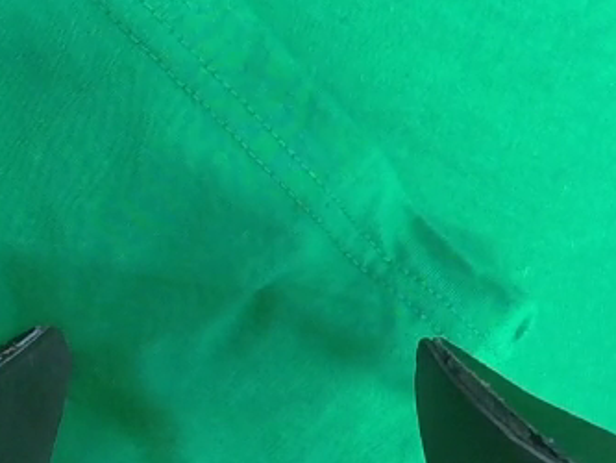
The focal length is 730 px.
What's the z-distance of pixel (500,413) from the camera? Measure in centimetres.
About 10.0 centimetres.

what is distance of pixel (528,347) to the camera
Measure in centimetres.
About 21.6 centimetres.

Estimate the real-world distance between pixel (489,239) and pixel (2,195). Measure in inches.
About 4.8 inches.

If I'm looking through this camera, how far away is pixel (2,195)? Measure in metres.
About 0.132 metres.

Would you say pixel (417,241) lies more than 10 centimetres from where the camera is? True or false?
True.

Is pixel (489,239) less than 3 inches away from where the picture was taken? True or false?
False.

